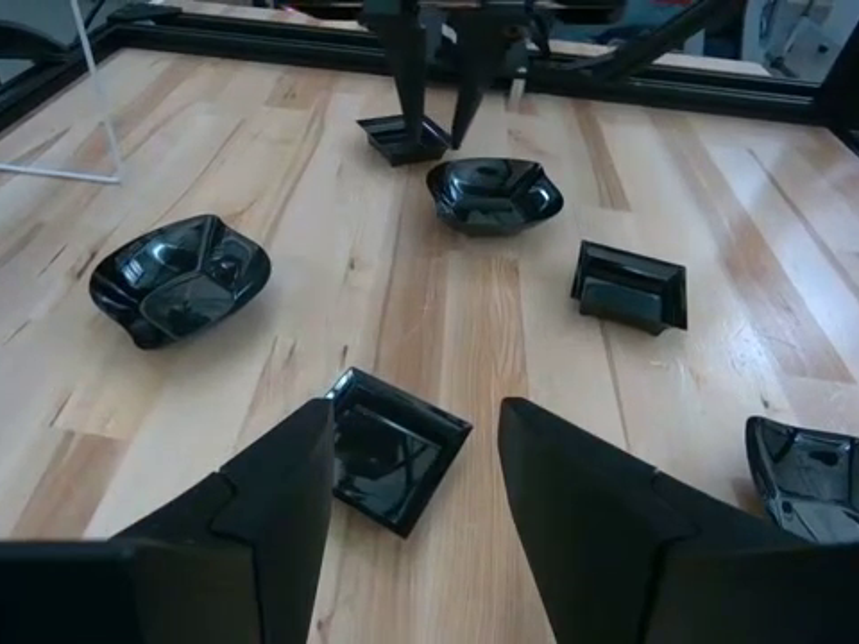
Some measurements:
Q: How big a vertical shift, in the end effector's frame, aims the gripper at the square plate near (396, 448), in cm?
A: down by 7.8
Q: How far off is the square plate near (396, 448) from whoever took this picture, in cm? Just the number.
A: 24.8
